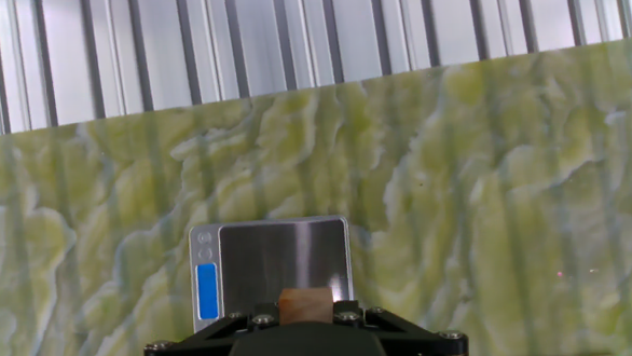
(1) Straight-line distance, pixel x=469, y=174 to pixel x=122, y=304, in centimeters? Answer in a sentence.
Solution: The distance separating pixel x=469, y=174 and pixel x=122, y=304 is roughly 29.8cm.
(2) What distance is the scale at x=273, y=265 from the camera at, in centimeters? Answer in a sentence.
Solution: The camera is separated from the scale at x=273, y=265 by 37.5cm.
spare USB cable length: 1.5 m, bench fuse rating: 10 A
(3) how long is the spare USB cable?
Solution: 1.5 m
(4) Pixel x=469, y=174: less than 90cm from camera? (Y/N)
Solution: Y
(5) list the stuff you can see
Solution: A digital scale with a blue display, a brown wooden-looking block, black gripper parts with screws, a green marbled surface and a ridged grey panel.
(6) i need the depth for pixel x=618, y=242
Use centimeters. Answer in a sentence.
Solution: Seen from the camera, pixel x=618, y=242 lies at a depth of 39.2cm.
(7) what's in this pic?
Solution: A wrist or gripper camera view looking down at a small digital scale on a green marbled surface, with a brown block at the gripper and ridged metallic panelling behind.
